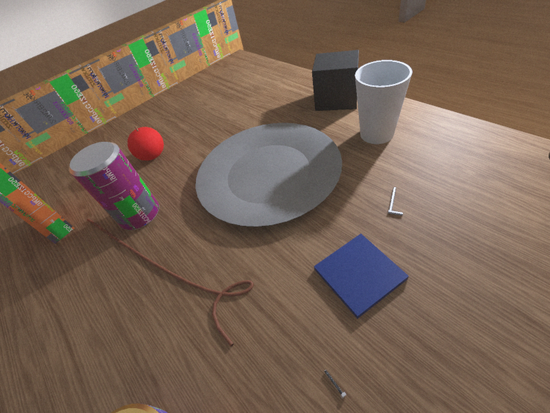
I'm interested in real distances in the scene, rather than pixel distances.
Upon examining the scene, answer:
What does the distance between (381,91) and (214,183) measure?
10.95 inches

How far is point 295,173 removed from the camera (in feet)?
1.546

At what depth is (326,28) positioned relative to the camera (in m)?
2.491

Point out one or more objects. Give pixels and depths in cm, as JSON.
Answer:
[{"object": "tile", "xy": [360, 274], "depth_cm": 33.9}, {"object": "box", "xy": [335, 80], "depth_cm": 52.5}, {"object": "hex key", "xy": [392, 202], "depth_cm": 40.2}]

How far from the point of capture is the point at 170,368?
0.317 meters

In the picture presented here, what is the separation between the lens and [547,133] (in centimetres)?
132.0

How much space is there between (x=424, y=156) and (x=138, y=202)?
426 millimetres

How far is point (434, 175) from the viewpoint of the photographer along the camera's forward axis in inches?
16.72

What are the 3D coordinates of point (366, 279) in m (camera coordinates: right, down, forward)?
(0.102, 0.082, 0.334)

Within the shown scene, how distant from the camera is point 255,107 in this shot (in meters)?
0.627

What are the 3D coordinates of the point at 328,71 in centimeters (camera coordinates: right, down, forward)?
(9.1, -23.2, 51.4)

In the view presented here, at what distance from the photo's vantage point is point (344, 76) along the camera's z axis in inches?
20.32

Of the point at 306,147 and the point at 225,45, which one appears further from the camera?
the point at 225,45

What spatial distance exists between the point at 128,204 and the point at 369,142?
0.381 meters

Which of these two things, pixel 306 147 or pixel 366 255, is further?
pixel 306 147

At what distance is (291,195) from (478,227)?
9.36 inches

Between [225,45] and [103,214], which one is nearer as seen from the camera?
[103,214]

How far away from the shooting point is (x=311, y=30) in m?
2.519
